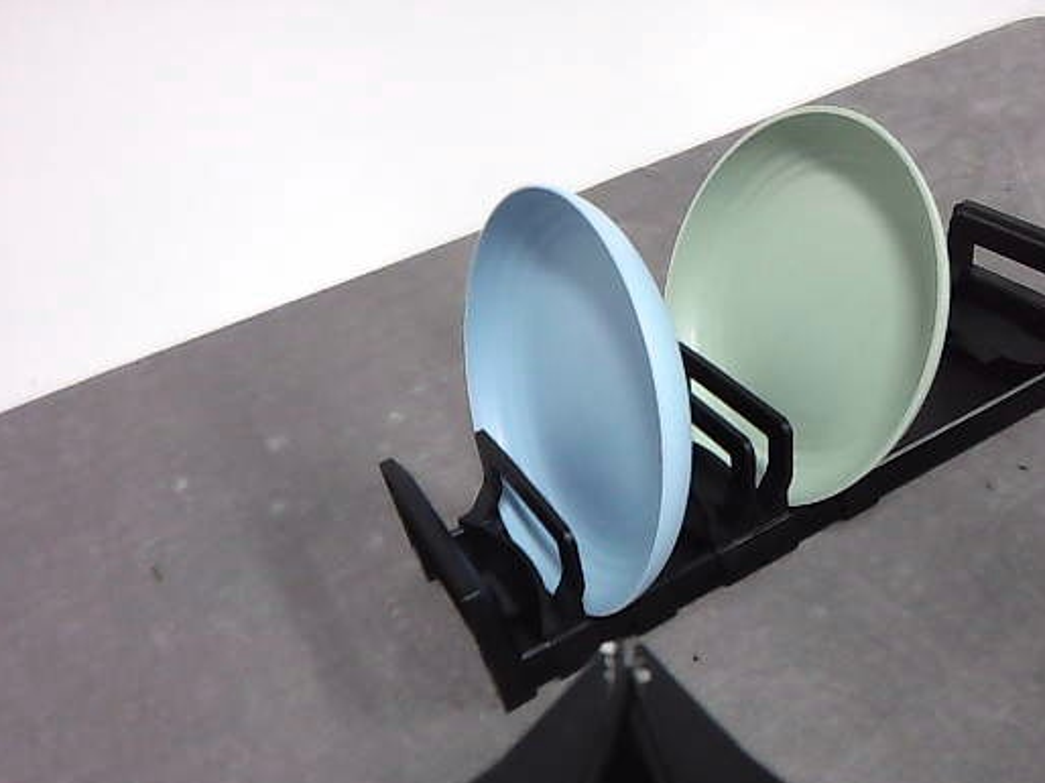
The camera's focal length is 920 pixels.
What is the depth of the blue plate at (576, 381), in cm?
40.2
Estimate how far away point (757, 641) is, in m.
0.442
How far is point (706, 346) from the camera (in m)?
0.541
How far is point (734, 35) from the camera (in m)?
0.866
